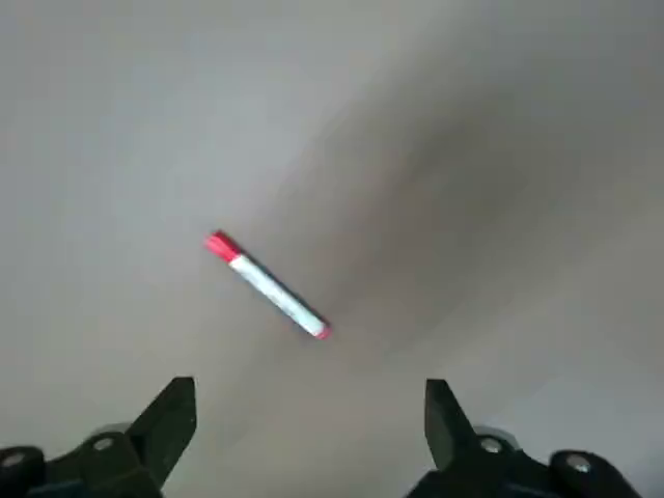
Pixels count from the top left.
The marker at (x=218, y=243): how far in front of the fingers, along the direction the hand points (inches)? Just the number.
8.3
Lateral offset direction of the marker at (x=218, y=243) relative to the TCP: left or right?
left
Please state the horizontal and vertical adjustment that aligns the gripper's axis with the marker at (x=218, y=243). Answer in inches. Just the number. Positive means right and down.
-3.9, -1.3
